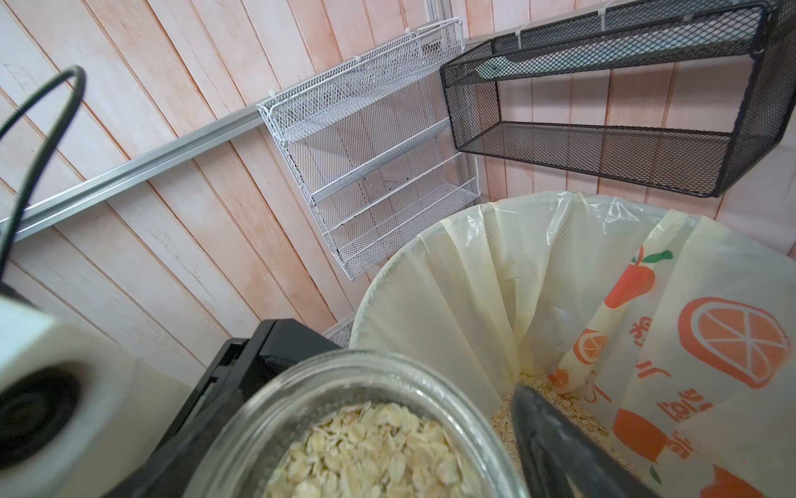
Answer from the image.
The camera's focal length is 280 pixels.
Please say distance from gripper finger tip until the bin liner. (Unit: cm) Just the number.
24.9
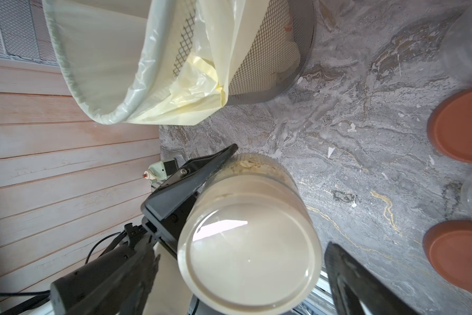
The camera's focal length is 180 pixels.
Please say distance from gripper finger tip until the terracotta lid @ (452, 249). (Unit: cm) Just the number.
31.7
